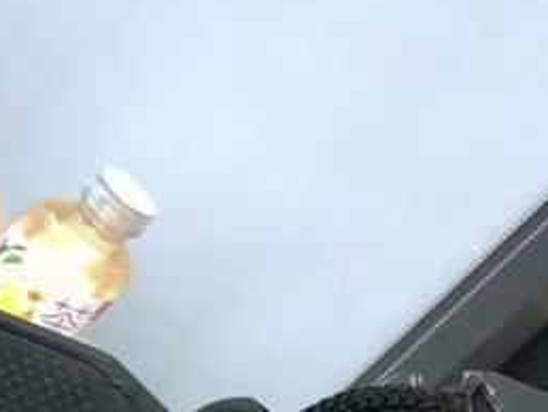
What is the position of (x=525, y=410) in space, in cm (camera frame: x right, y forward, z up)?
(2.5, 7.9, -2.0)

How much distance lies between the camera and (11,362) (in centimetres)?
10.5

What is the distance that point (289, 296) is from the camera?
78.2 centimetres

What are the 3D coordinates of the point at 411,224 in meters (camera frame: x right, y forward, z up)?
(0.124, 0.755, -0.017)

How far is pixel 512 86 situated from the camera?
72.8cm

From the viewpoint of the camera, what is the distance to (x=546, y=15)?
71.9cm

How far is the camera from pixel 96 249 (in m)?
0.469

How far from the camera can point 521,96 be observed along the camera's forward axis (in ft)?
2.375

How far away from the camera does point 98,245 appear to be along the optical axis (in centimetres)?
47.0

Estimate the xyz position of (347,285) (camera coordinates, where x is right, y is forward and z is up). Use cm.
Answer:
(6.8, 76.6, -7.4)

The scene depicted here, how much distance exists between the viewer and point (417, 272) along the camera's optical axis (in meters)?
0.745

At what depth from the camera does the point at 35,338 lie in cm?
10.6
